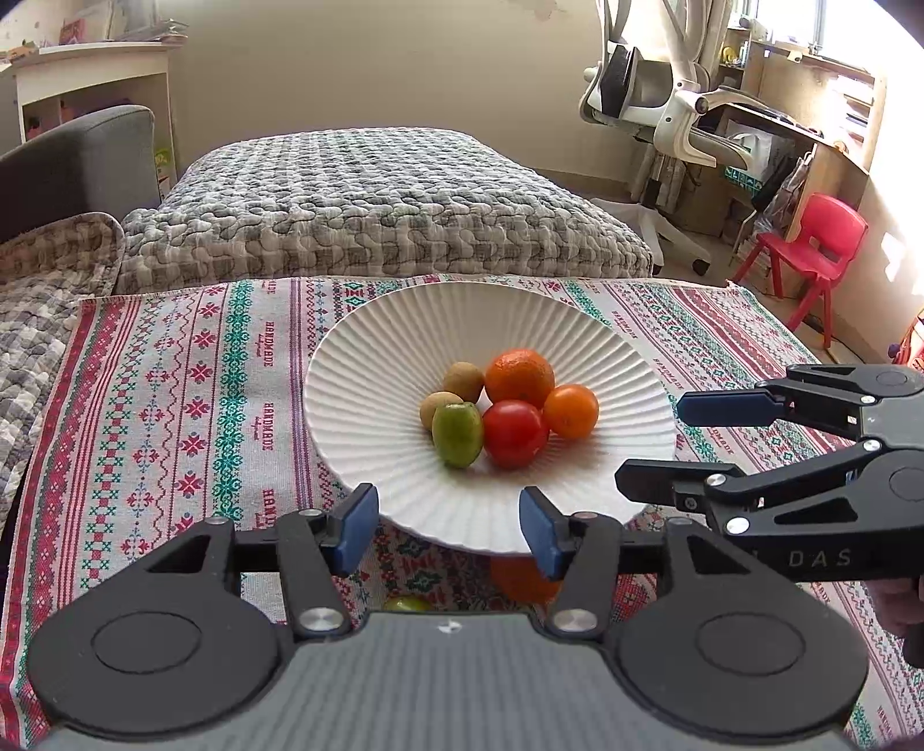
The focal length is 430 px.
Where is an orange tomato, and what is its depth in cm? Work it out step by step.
Position in the image: (572, 408)
Endpoints: (571, 384), (571, 439)
Apparent size = 439 - 384 = 55 px
True size: about 3.1 cm
Distance = focal length * true size / apparent size = 430 * 3.1 / 55 = 24.2 cm
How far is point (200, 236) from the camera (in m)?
0.32
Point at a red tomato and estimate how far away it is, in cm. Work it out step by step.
Position in the image: (514, 426)
Endpoints: (514, 400), (518, 468)
Apparent size = sqrt((518 - 514)^2 + (468 - 400)^2) = 68 px
True size: about 3.7 cm
Distance = focal length * true size / apparent size = 430 * 3.7 / 68 = 23.4 cm
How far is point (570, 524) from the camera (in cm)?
9.9
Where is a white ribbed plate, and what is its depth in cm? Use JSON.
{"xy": [373, 368], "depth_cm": 25.8}
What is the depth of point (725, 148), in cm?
96.9
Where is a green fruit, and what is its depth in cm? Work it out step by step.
Position in the image: (457, 423)
Endpoints: (454, 403), (461, 468)
Apparent size = sqrt((461 - 454)^2 + (468 - 403)^2) = 65 px
True size: about 3.4 cm
Distance = focal length * true size / apparent size = 430 * 3.4 / 65 = 22.5 cm
